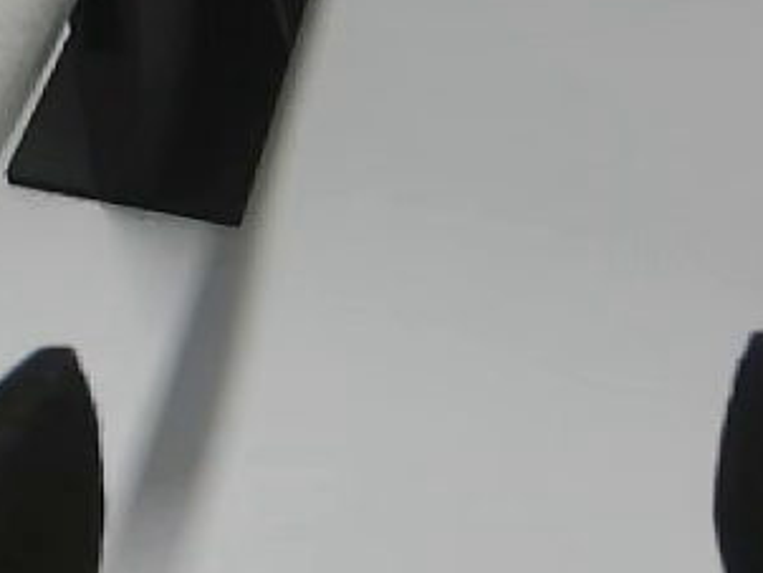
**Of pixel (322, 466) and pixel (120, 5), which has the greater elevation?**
pixel (120, 5)

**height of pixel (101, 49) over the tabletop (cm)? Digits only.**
7.4

